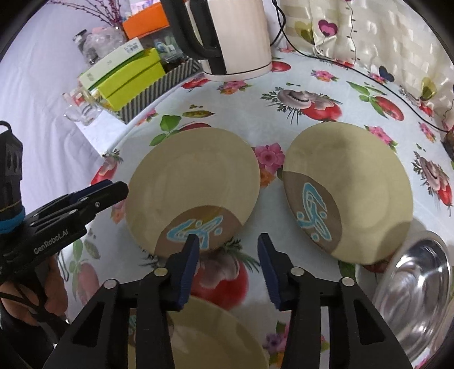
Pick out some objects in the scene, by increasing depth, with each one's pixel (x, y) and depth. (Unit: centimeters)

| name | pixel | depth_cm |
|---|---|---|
| beige plate | [346, 188] | 13.8 |
| beige plate | [204, 182] | 17.3 |
| green box | [128, 82] | 26.9 |
| striped storage box | [191, 67] | 32.3 |

